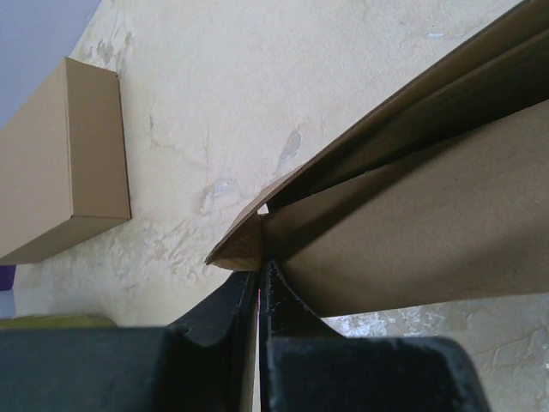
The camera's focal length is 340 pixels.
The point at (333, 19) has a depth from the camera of 24.1 cm.
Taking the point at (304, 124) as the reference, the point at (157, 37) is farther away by 11.7 cm.
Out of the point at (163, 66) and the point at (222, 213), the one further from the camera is the point at (163, 66).
